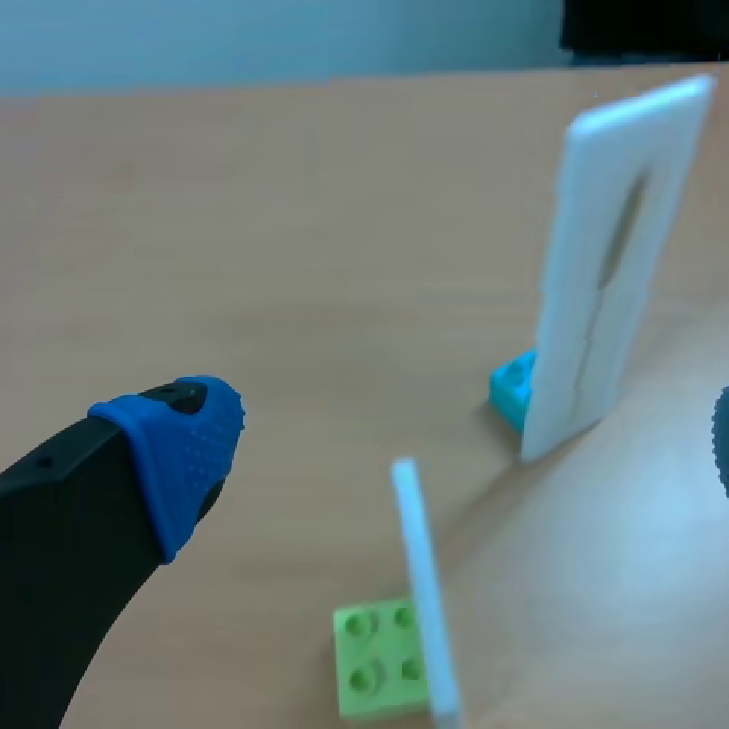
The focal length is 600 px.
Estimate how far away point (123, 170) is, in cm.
39.8
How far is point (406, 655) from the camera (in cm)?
20.1
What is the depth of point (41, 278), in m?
0.332
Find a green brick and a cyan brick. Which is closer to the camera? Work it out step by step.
Green brick: pixel (374, 662), depth ≈ 19.9 cm
Cyan brick: pixel (514, 388), depth ≈ 25.2 cm
Compare the depths: 19.9 < 25.2
Closer to the camera: green brick
